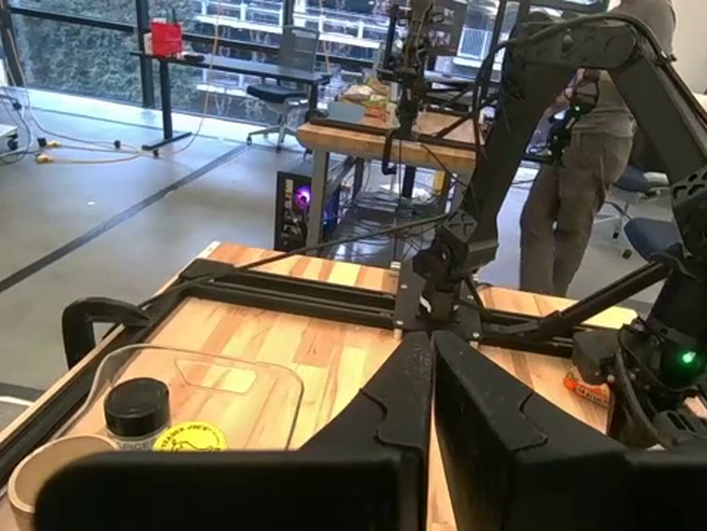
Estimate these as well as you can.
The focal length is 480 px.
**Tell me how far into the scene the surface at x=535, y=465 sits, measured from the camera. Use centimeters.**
About 5.1cm

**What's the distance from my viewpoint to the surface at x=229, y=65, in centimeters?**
About 398.9cm

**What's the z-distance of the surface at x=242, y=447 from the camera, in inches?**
About 18.6in

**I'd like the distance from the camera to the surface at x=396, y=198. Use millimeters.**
About 3077mm

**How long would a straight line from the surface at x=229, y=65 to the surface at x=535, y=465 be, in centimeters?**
About 439.2cm

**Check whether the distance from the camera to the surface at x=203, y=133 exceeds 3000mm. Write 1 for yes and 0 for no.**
1

